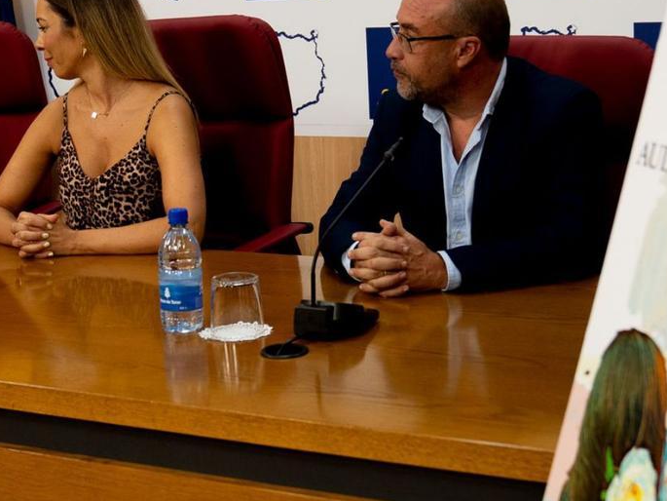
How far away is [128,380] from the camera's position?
1536 mm

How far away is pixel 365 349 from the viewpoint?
162 cm

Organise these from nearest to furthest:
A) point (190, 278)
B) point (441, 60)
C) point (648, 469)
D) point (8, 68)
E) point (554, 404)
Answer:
point (648, 469) → point (554, 404) → point (190, 278) → point (441, 60) → point (8, 68)

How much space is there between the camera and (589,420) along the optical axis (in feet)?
3.12

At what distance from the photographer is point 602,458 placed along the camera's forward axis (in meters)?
0.93

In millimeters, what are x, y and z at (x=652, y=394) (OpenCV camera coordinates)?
(234, 105, 893)

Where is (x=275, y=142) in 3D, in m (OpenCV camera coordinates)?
(-0.13, -0.25, 2.75)

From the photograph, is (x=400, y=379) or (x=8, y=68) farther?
(x=8, y=68)

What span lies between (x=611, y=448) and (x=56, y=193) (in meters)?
2.70

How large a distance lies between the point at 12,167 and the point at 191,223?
1.72ft

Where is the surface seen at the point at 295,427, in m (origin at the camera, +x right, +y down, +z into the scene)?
(-0.04, 0.20, 1.37)

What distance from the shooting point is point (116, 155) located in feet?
8.52

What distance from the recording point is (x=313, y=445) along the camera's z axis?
4.47 feet

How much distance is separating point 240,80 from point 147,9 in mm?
863

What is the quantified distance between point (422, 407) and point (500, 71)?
104 cm

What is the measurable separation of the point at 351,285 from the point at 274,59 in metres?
0.88

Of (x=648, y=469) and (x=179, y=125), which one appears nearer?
(x=648, y=469)

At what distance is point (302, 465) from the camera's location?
1413 mm

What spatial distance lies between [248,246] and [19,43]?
105cm

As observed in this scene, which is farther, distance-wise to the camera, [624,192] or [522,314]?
[522,314]

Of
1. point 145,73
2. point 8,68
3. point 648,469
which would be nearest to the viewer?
point 648,469

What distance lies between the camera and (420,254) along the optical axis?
6.17ft

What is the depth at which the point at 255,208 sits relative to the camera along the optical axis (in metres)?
2.81
